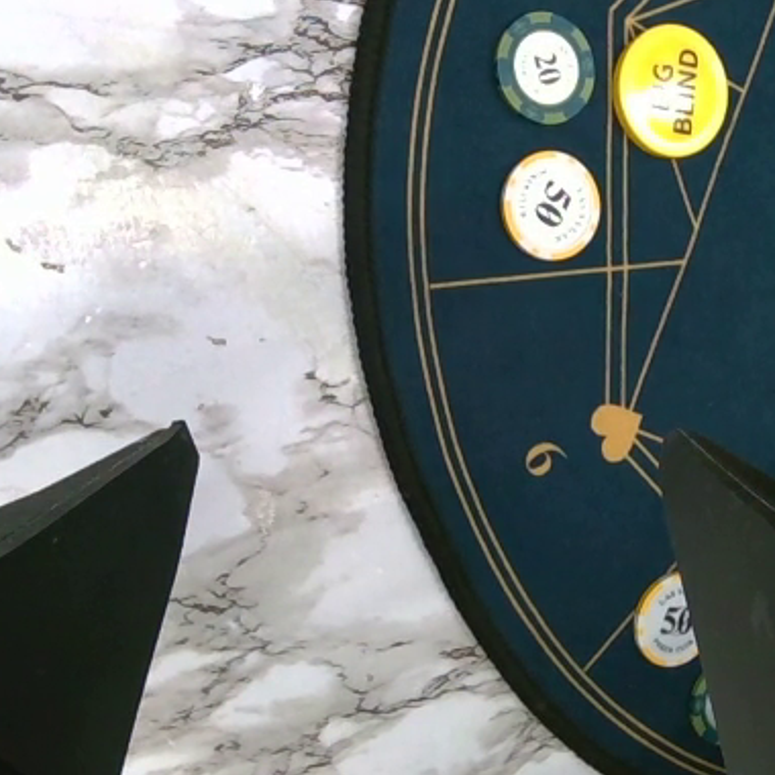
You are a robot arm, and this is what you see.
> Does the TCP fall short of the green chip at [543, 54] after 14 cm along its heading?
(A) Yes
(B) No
A
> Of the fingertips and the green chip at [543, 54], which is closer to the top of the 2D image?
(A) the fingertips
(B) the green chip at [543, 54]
B
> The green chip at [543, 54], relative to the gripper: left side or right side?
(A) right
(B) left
A
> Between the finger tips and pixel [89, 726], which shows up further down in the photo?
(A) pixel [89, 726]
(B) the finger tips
A
